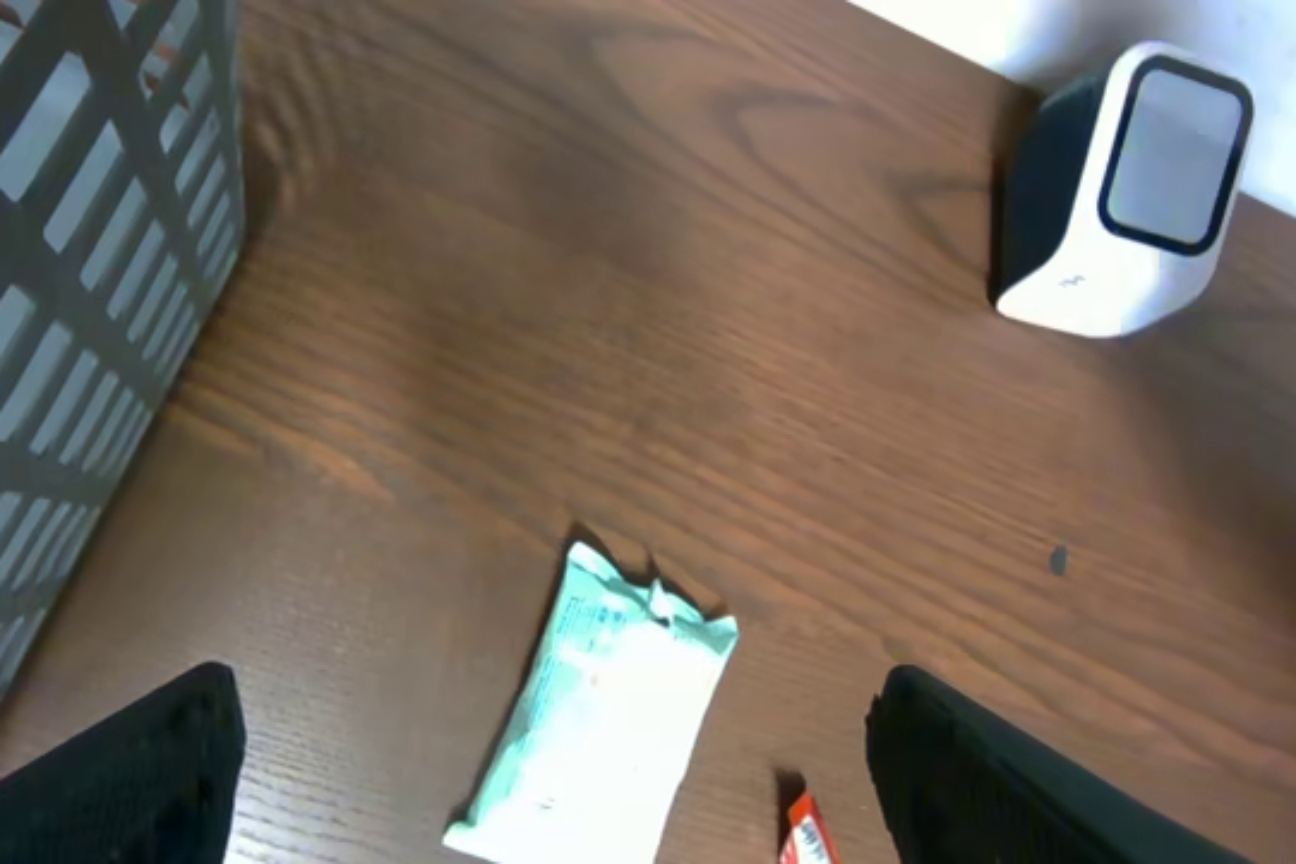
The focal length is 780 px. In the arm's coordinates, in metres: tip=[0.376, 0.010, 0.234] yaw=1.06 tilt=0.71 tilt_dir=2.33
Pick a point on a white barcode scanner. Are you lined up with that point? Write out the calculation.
White barcode scanner: at (1129, 157)
Where the gripper would land if it went straight down: (400, 632)
Gap right in the image ≈ 0.327 m
Gap up in the image ≈ 0.223 m
Image right, in the arm's axes = (cos(yaw), sin(yaw)) = (cos(1.06), sin(1.06)) = (0.489, 0.872)
Image up, in the arm's axes = (-sin(yaw), cos(yaw)) = (-0.872, 0.489)
Move = gap right · image right + gap up · image up = 0.327 · (0.489, 0.872) + 0.223 · (-0.872, 0.489) = (-0.035, 0.394) m
Target = tip + move = (0.376, 0.010) + (-0.035, 0.394) = (0.341, 0.404) m
Length of the move = √((-0.035)² + 0.394²) = 0.396 m
Lined up (within 0.02 m)? 0.396 ≥ 0.02, so no
